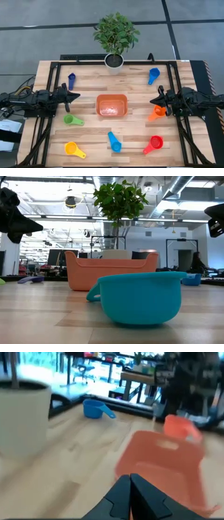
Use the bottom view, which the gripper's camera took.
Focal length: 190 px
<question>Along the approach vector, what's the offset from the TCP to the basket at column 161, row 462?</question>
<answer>Approx. 27.0 cm.</answer>
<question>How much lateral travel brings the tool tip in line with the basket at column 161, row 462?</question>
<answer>Right 9.6 cm.</answer>
